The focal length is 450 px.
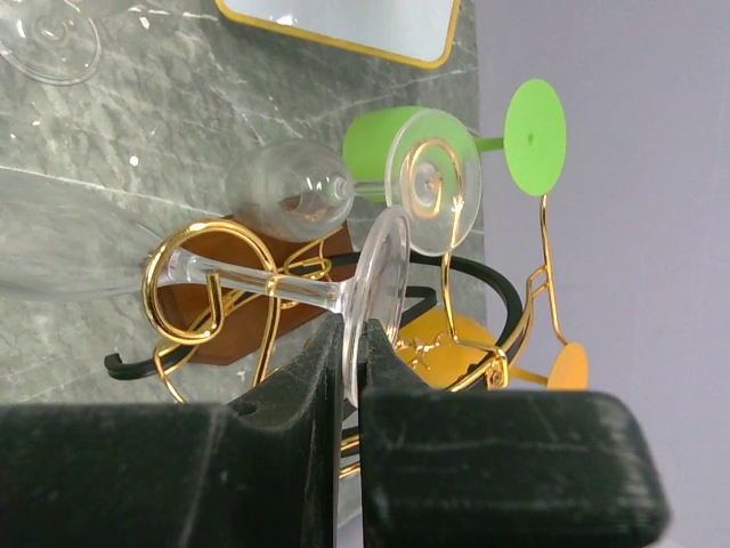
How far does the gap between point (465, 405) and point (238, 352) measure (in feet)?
1.427

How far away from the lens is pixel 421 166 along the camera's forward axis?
0.705 feet

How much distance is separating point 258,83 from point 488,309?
0.495 metres

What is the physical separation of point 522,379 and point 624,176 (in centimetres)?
30.5

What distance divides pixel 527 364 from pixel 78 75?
66.3 cm

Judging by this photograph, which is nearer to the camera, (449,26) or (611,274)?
(449,26)

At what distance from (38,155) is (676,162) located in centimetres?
60.7

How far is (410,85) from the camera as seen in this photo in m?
0.563

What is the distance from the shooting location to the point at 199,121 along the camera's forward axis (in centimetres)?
40.2

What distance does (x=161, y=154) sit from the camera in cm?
38.5

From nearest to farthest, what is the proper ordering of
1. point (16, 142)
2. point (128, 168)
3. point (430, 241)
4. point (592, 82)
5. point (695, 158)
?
point (430, 241) < point (16, 142) < point (128, 168) < point (695, 158) < point (592, 82)

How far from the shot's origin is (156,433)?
3.8cm

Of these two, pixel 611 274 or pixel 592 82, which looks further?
pixel 611 274

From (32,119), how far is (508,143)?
1.111 ft

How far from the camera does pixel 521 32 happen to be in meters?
0.586

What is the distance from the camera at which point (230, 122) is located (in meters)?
0.421

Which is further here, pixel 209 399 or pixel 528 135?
pixel 209 399

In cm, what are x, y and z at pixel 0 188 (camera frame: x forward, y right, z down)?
(31.6, -26.5, -5.8)

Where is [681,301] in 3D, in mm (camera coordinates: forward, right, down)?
(519, 360, 37)

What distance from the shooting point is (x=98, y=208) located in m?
0.354

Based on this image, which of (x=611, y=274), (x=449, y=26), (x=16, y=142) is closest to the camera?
(x=16, y=142)

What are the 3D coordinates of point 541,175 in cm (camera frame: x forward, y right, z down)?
(30.4, 11.4, -6.5)

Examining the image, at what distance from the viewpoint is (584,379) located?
38.0cm
